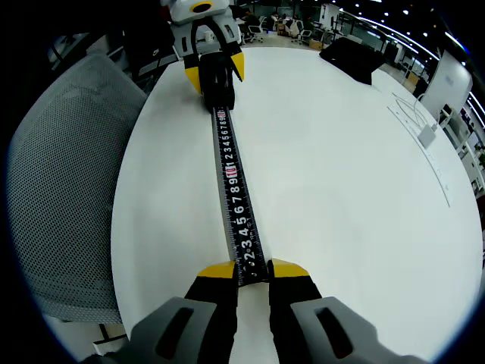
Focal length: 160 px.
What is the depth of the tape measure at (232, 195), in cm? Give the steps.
Physical size ~ 2.7 cm
Endpoints: (220, 198), (248, 192)
Size in pixels = sqrt((248 - 220)**2 + (198 - 192)**2) = 29 px
Depth = focal length * physical size / size in pixels = 160 * 2.7 / 29 = 14.9 cm
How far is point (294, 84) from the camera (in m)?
0.268
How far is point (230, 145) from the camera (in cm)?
17.9
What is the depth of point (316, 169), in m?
0.168
